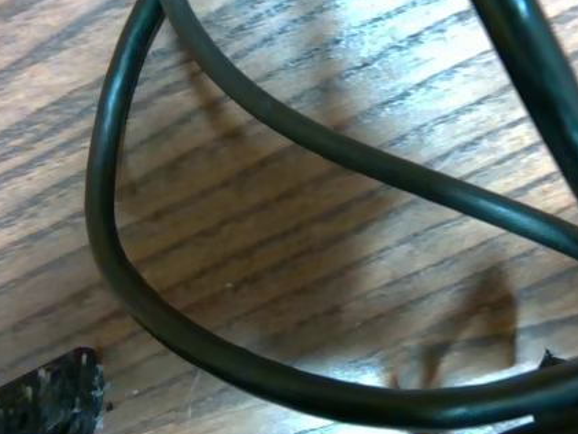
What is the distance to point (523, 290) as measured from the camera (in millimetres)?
97

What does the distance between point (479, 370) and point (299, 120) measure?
0.070 m

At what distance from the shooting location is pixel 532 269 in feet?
0.315

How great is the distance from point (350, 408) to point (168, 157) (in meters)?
0.061

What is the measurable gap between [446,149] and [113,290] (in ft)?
0.238

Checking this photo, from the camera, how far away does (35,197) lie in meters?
0.094

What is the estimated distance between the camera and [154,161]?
0.093 metres

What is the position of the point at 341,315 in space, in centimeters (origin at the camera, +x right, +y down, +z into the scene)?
(1.2, 2.2, 9.8)

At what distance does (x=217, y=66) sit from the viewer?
3.43 inches

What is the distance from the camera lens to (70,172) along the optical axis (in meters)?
0.093

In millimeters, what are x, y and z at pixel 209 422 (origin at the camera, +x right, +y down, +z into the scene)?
(-18, 47, 103)

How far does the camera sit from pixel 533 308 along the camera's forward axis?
98mm

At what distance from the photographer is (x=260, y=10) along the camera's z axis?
0.087 m

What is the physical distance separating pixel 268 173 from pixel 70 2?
4.9cm

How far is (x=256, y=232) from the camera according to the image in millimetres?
95

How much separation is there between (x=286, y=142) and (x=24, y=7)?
0.055m

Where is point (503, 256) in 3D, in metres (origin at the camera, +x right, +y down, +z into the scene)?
(0.048, 0.009, 0.096)

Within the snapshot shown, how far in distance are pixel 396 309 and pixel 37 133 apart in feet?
0.271
